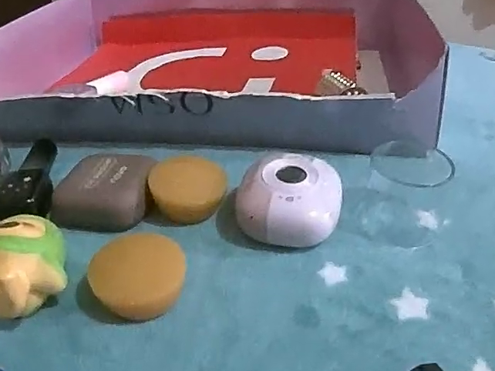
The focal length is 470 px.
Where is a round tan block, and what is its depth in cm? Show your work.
Location: (136, 277)
Opposite edges: (85, 277), (185, 277)
Span in the image = 185 - 85 = 100 px
Physical span ~ 3.8 cm
Depth = focal length * physical span / span in the image = 470 * 3.8 / 100 = 17.9 cm
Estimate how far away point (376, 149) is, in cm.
23.7
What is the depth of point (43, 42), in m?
0.383
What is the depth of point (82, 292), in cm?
19.3
